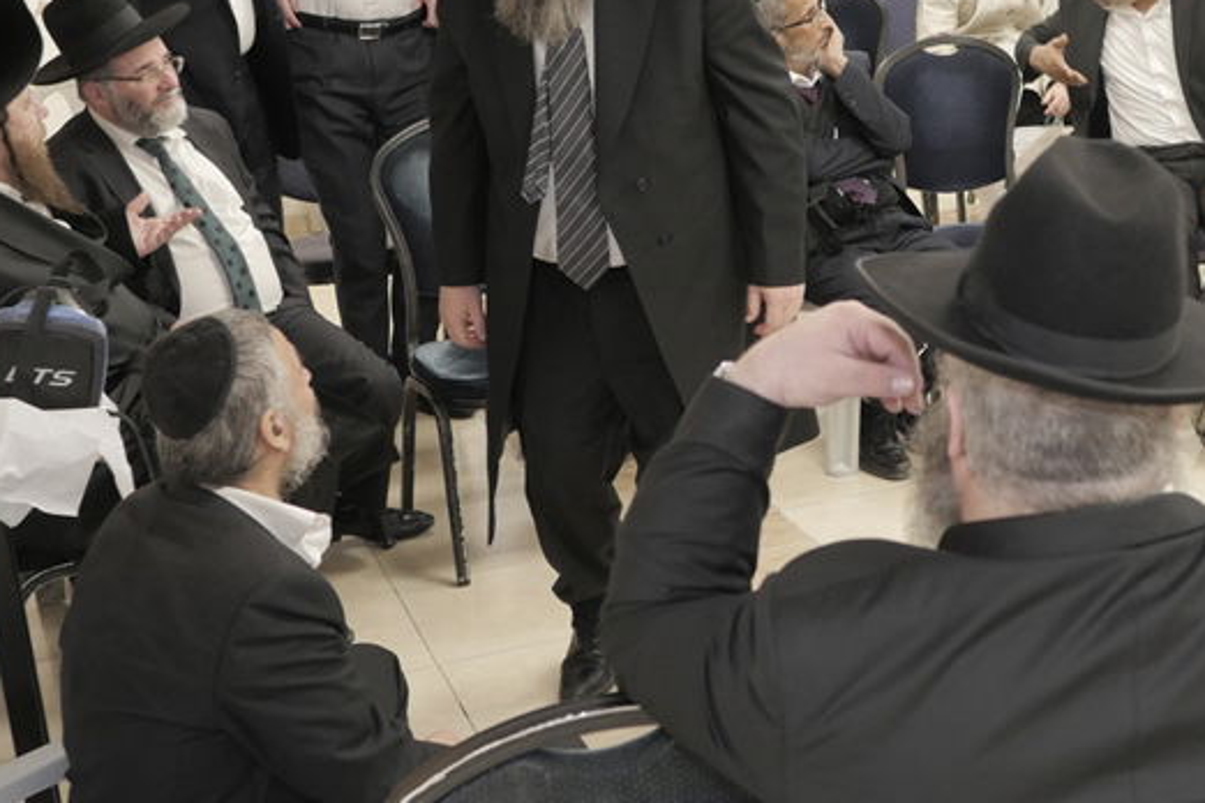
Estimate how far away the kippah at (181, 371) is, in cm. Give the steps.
Opposite edges: (190, 321), (189, 438)
Actual size ≈ 14.4 cm
Apparent size = √((190 − 189)² + (438 − 321)²) = 117 px
Focal length ≈ 1970 px
Distance from the camera = focal length × actual size ÷ apparent size = 1970 × 14.4 ÷ 117 = 242.5 cm
